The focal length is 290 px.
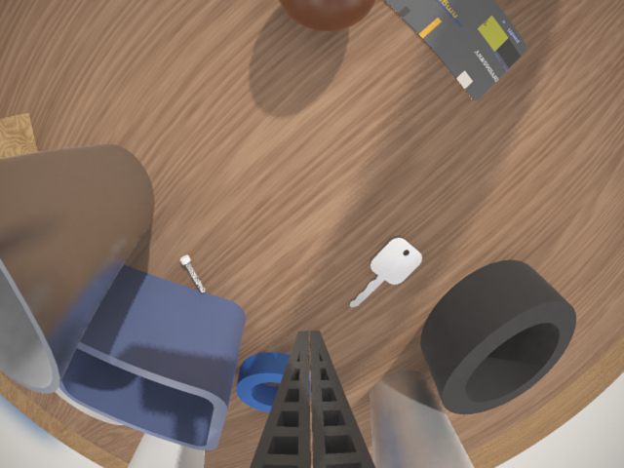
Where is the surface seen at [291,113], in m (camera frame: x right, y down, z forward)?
(-0.010, -0.056, 0.128)

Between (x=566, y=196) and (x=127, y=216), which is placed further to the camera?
(x=566, y=196)

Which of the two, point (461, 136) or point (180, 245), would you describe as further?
point (180, 245)

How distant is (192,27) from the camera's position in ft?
0.351

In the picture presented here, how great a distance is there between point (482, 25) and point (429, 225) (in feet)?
0.376

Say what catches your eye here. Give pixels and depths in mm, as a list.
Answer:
- key (390, 265): 161 mm
- card (466, 38): 110 mm
- cup (62, 251): 65 mm
- bolt (192, 272): 158 mm
- bin (163, 351): 120 mm

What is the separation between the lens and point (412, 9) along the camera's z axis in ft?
0.345

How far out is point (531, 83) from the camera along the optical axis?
0.389ft

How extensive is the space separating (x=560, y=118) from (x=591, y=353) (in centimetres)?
33.6

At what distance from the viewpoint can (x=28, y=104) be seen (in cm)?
11.0

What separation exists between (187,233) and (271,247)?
0.155 feet

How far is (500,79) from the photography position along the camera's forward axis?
0.391 ft

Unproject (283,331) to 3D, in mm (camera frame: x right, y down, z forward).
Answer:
(-19, 63, 183)

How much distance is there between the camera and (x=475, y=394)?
0.167 m

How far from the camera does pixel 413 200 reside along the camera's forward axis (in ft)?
0.485

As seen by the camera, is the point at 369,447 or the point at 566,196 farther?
the point at 369,447

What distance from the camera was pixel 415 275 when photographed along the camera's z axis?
0.168 meters

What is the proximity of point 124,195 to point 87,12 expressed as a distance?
0.113m
